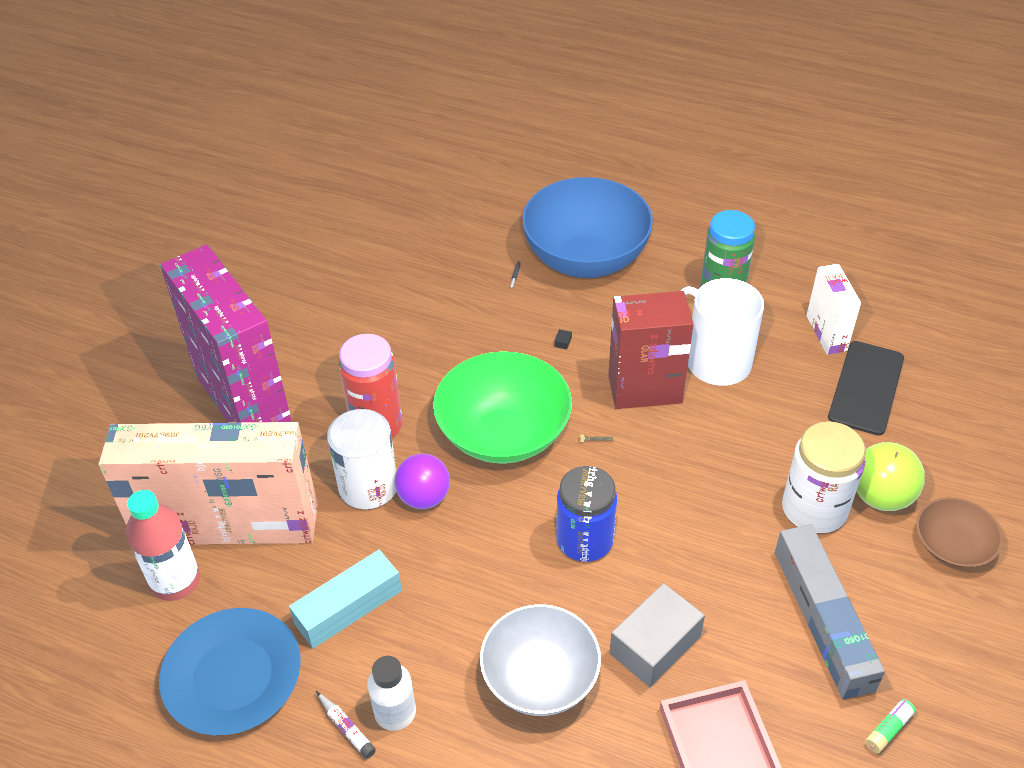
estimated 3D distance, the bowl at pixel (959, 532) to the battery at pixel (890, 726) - 0.29 m.
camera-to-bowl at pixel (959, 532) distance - 1.40 m.
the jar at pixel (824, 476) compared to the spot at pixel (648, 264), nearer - The jar at pixel (824, 476).
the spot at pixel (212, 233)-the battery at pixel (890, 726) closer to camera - The battery at pixel (890, 726).
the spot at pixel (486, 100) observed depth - 2.00 m.
